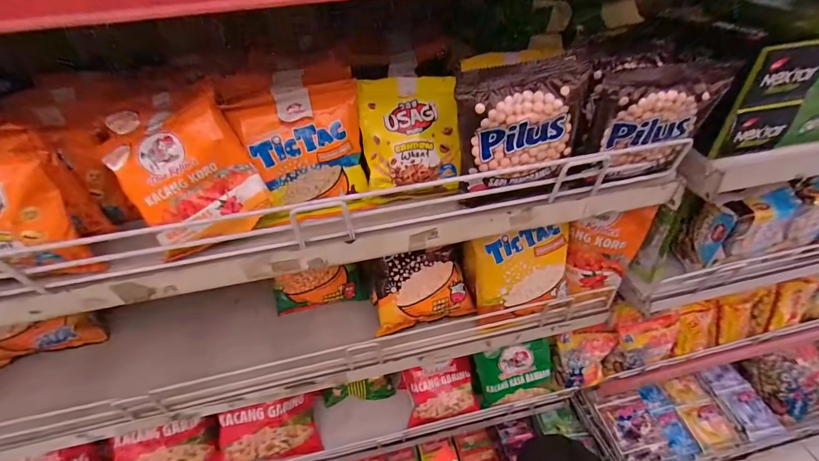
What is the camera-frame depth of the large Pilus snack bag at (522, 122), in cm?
29.1
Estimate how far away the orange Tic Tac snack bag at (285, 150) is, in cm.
31.9
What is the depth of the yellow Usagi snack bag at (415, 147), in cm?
32.3
